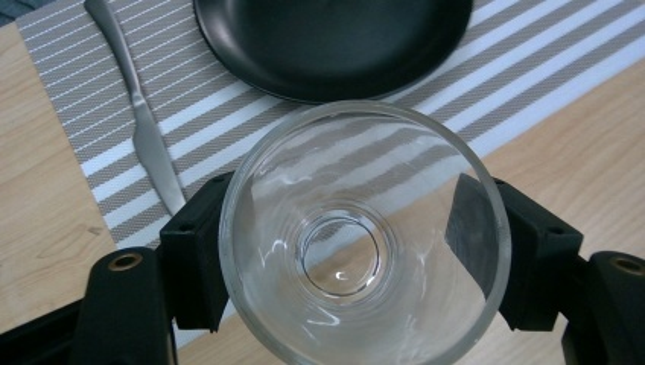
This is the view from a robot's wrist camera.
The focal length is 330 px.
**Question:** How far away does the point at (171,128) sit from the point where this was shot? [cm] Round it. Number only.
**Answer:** 25

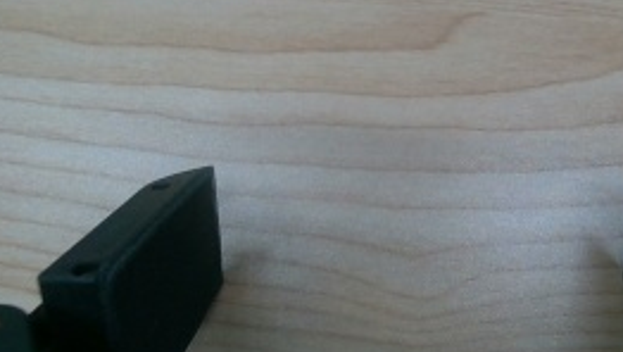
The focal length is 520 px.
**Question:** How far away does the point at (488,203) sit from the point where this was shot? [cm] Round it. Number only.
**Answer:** 10

